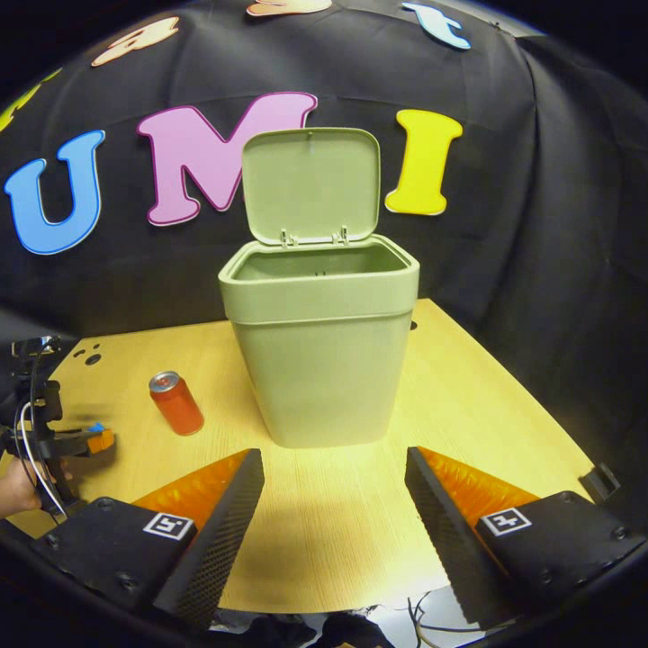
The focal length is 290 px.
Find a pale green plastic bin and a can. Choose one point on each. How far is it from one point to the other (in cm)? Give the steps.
Pale green plastic bin: at (319, 282), depth ≈ 24.5 cm
Can: at (171, 394), depth ≈ 37.4 cm
Offset in the image plane ≈ 27.1 cm
Depth offset = 37.4 − 24.5 = 12.9 cm
Straight-line distance = √(offset in the image plane² + depth offset²) = √(27.1² + 12.9²) = 30.0 cm
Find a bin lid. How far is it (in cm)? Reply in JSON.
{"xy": [311, 167], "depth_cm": 34.1}
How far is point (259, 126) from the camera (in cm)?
39.4
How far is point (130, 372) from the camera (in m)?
0.579
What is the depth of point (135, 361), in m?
0.616
